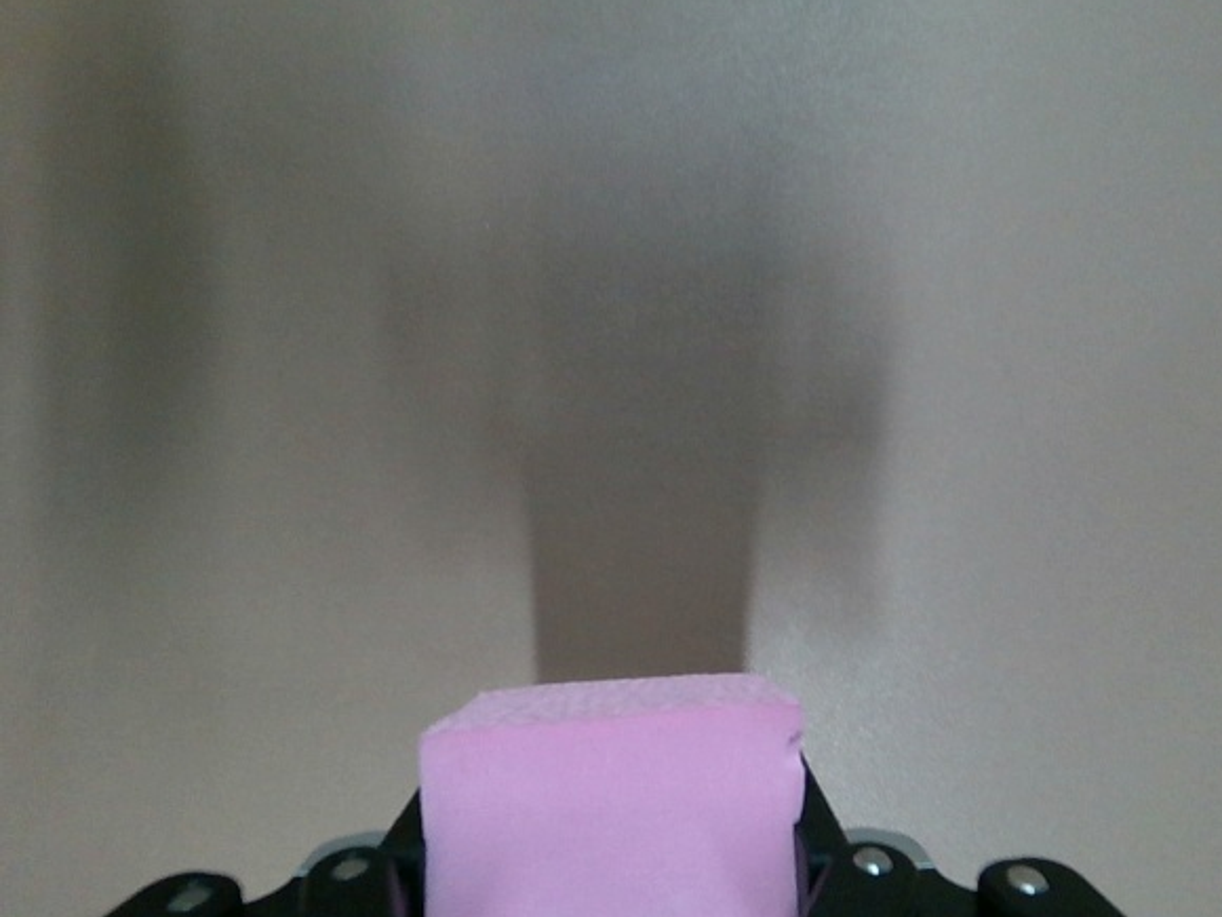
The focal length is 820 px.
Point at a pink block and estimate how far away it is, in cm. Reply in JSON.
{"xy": [612, 818], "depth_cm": 11.6}
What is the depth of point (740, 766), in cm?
11.8
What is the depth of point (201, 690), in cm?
25.3
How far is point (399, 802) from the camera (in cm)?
24.9
